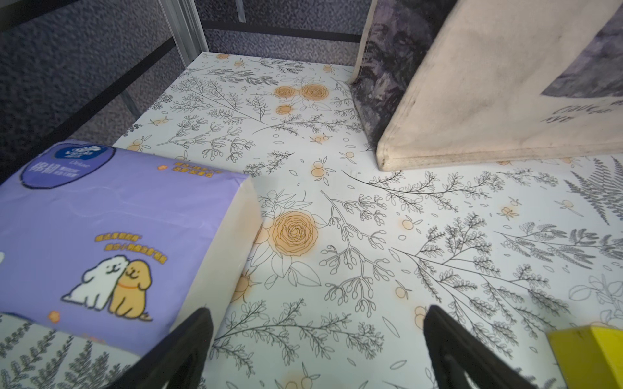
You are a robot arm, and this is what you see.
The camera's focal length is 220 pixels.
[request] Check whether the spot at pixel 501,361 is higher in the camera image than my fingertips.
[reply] No.
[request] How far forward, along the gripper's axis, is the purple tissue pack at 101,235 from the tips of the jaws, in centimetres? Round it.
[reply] The purple tissue pack at 101,235 is 2 centimetres ahead.
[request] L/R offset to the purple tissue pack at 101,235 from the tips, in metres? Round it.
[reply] My estimate is 0.10 metres to the left.
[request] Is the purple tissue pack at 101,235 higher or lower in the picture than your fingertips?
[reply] In the picture, the purple tissue pack at 101,235 appears higher than the fingertips.
